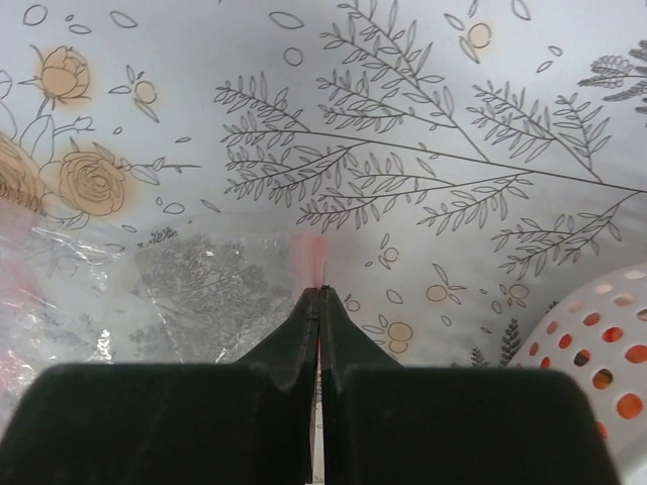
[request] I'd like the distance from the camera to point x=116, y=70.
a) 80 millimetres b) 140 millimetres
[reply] b) 140 millimetres
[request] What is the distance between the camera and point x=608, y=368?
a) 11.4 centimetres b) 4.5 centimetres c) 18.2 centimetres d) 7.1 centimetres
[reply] a) 11.4 centimetres
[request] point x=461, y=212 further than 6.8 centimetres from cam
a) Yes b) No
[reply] a) Yes
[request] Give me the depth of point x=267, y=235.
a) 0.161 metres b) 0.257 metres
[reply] a) 0.161 metres
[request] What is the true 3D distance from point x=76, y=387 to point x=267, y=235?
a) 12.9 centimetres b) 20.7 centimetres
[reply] a) 12.9 centimetres
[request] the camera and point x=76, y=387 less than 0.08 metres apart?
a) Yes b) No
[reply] a) Yes
